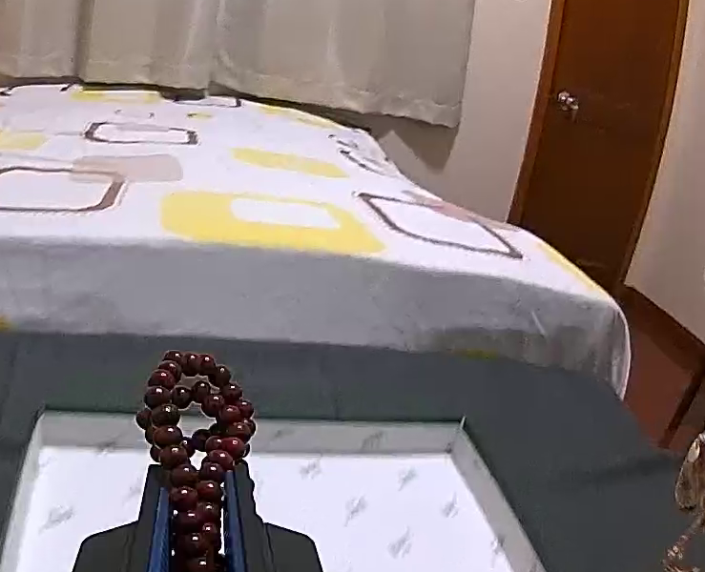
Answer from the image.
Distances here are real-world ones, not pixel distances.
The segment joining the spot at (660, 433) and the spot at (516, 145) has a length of 122 centimetres.
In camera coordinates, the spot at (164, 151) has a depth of 100 centimetres.
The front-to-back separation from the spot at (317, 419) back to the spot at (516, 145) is 188 centimetres.
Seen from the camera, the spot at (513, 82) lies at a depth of 218 centimetres.
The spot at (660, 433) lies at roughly 172 centimetres from the camera.
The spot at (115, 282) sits 57 centimetres from the camera.
